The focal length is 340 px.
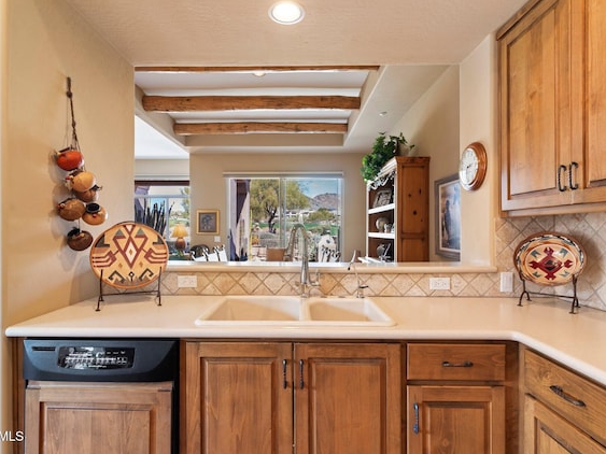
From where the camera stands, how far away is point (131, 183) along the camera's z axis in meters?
2.05

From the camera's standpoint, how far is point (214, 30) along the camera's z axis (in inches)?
67.0

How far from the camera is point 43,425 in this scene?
47.1 inches

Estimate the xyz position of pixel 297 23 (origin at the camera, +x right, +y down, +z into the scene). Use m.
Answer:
(-0.03, -1.00, 1.66)

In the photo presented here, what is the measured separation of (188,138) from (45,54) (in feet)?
13.7

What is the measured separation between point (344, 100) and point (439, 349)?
3228 mm

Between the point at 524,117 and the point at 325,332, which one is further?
the point at 524,117

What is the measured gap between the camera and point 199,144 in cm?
546

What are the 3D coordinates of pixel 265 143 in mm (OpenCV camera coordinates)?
(-606, -1328, 5374)

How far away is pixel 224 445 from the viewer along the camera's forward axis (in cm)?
122

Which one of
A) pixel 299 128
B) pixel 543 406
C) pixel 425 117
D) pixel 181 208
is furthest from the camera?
pixel 181 208

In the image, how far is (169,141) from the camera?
5451 mm

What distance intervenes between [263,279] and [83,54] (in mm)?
1419

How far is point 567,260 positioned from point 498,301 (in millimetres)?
340

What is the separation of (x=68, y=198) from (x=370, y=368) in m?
1.49

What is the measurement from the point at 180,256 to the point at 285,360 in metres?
5.05

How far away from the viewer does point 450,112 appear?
2805mm

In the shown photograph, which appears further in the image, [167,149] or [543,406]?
[167,149]

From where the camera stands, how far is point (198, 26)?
1.66 m

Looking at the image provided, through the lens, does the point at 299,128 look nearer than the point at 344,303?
No

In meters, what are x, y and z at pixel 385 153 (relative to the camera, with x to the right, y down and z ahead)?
(0.91, -0.81, 3.77)

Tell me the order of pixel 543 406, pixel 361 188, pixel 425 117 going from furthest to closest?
pixel 361 188 > pixel 425 117 > pixel 543 406

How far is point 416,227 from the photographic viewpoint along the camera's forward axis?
3261 millimetres
